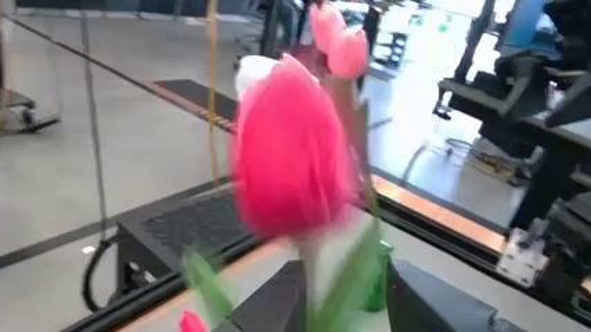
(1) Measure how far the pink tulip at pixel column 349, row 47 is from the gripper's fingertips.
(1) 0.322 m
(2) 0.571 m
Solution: 1
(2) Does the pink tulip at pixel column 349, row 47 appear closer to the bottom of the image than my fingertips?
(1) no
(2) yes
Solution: 1
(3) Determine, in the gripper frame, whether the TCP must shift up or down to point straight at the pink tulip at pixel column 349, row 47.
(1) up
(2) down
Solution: 1
